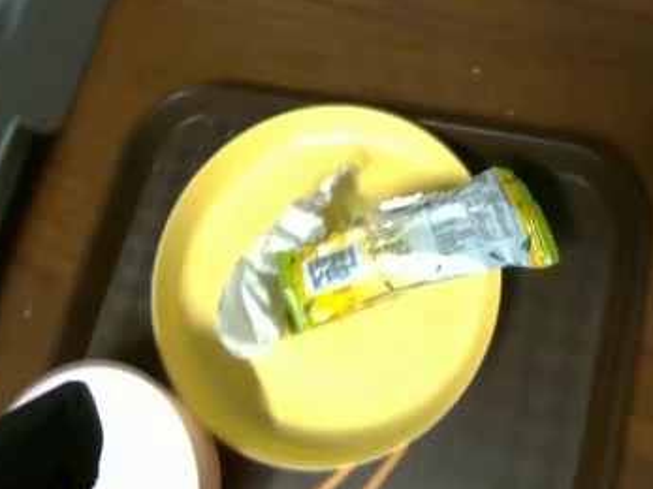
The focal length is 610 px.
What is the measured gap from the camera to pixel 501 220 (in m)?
0.27

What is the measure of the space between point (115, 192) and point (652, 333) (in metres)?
0.31

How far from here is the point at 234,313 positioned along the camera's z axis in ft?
1.03

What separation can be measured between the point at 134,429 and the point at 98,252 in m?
0.10

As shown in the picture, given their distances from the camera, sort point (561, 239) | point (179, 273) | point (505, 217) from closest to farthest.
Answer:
1. point (505, 217)
2. point (561, 239)
3. point (179, 273)

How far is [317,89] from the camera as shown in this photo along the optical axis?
36.4cm

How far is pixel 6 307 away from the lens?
39.8 cm

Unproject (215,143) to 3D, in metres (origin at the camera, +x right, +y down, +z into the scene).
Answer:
(-0.066, -0.061, 0.373)

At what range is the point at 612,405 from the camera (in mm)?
279

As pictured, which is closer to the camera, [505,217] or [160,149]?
[505,217]

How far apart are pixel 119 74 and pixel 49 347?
0.18 m

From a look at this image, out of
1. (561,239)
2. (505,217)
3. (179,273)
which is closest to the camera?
(505,217)

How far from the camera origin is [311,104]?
356mm

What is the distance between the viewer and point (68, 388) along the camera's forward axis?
96 mm

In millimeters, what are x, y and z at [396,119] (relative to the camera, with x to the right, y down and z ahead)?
(37, -66, 317)

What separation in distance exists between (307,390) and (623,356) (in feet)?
0.52

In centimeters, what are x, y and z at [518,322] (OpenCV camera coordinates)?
(9.6, 3.9, 30.0)

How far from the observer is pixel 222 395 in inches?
13.03

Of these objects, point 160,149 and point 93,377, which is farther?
point 160,149

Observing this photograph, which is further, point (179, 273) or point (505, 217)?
point (179, 273)

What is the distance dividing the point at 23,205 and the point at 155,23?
14.6 centimetres

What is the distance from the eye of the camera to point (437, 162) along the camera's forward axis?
31.0 cm

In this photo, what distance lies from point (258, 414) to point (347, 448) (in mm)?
52
